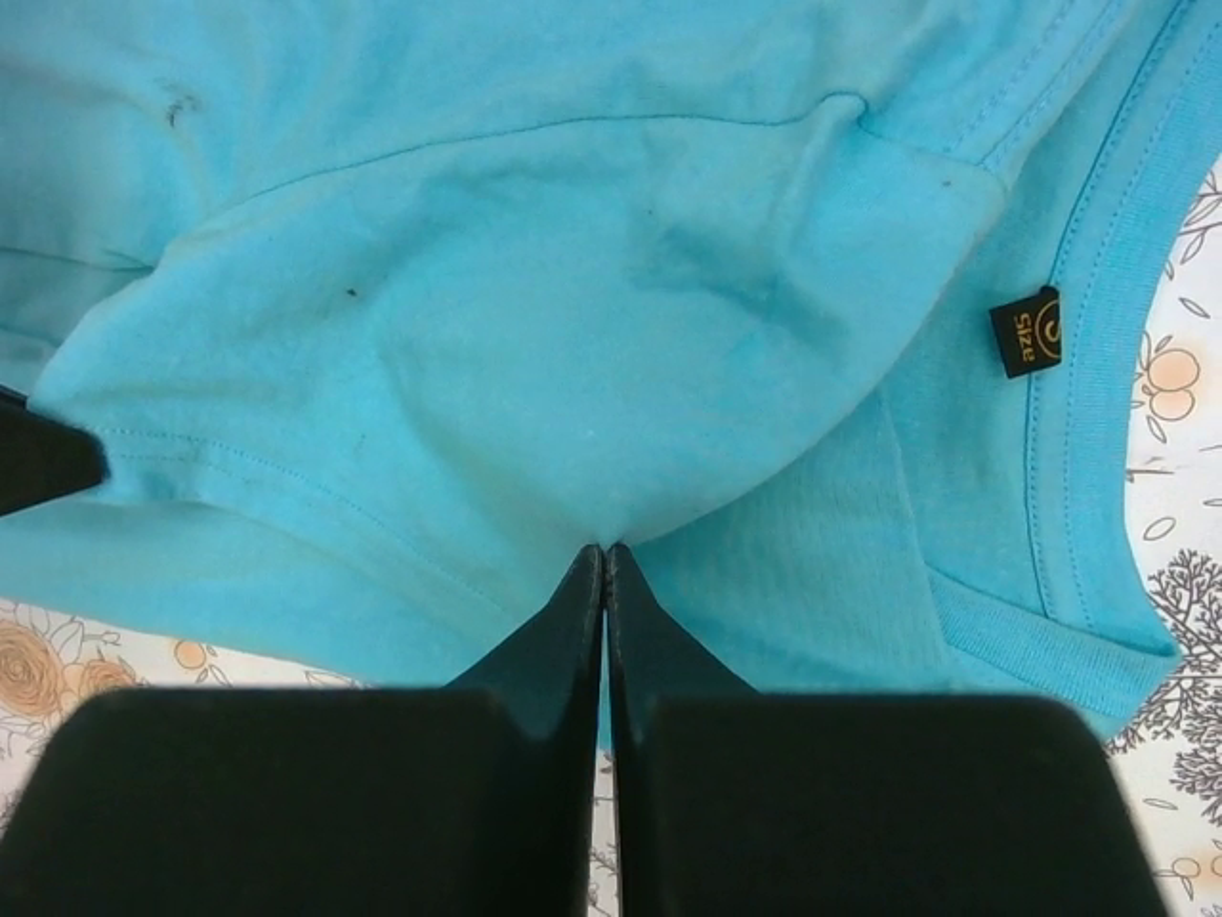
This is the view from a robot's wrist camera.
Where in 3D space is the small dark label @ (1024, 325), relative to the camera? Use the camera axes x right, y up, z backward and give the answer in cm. [9.0, 3.1, -16.2]
